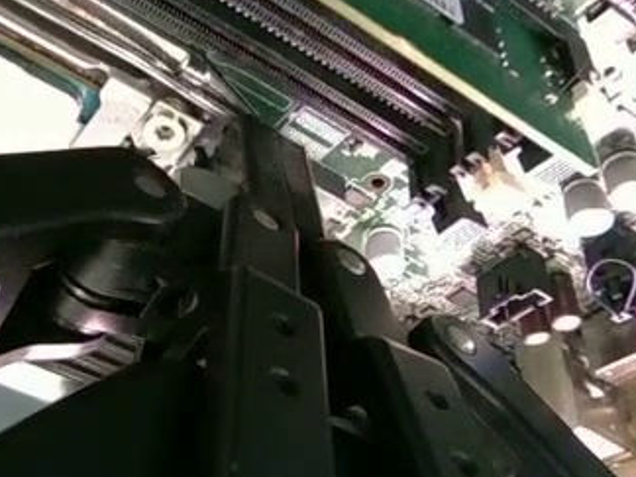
Prompt: Along the viewing direction, how far away is the spot at pixel [509, 279]?
[1] 9.7 cm
[2] 17.8 cm
Response: 2

Prompt: I'd like to know how much farther the spot at pixel [462, 248] is than the spot at pixel [126, 216] from where the camera is.
[1] 7.8 cm
[2] 22.2 cm
[3] 4.6 cm
[4] 13.2 cm
Response: 1

Prompt: Range to the spot at pixel [507, 377]?
[1] 6.6 cm
[2] 11.9 cm
[3] 21.3 cm
[4] 3.7 cm
Response: 2

Prompt: The spot at pixel [30, 22] is how far from the camera?
[1] 13.0 cm
[2] 27.5 cm
Response: 1

Prompt: Check whether the distance from the camera to the spot at pixel [81, 75] exceeds 8.9 cm.
[1] Yes
[2] No
Response: 1

Prompt: Say the depth of the spot at pixel [444, 138].
[1] 8.2 cm
[2] 14.9 cm
Response: 2

